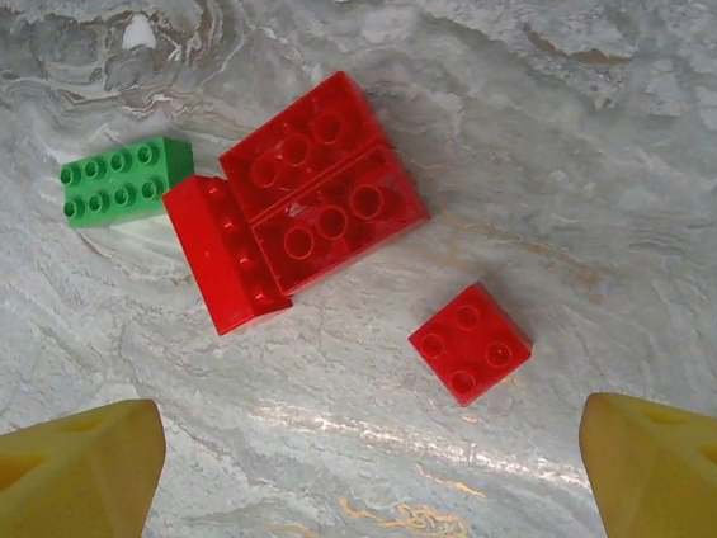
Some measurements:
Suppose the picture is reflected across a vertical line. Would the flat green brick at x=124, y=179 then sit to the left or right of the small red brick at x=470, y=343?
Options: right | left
right
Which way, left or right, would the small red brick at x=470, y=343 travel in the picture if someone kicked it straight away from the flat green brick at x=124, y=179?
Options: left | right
right
